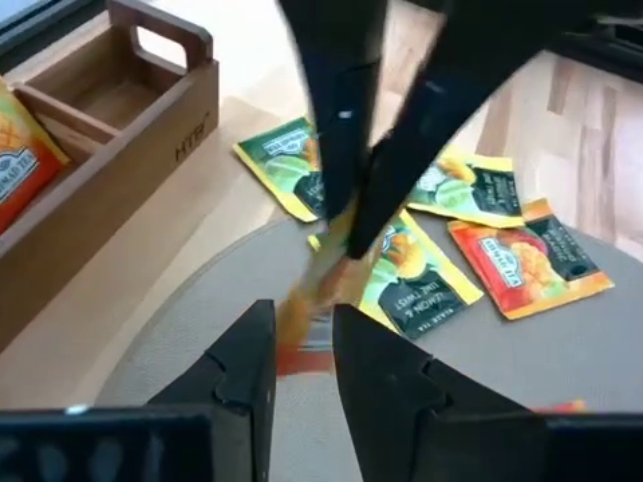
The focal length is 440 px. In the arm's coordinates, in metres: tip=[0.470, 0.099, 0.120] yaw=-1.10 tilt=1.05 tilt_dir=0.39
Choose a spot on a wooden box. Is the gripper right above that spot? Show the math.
Wooden box: at (123, 106)
Spot straight below the gripper: (300, 342)
Gap right in the image ≈ -0.095 m
Gap up in the image ≈ 0.194 m
Image right, in the arm's axes = (cos(yaw), sin(yaw)) = (cos(-1.10), sin(-1.10)) = (0.454, -0.891)
Image up, in the arm's axes = (-sin(yaw), cos(yaw)) = (0.891, 0.454)
Move = gap right × image right + gap up × image up = -0.095 × (0.454, -0.891) + 0.194 × (0.891, 0.454) = (0.130, 0.173) m
New position = tip + move = (0.470, 0.099) + (0.130, 0.173) = (0.600, 0.272) m
Length of the move = √(0.130² + 0.173²) = 0.216 m
Lined up (within 0.02 m)? 0.216 ≥ 0.02, so no
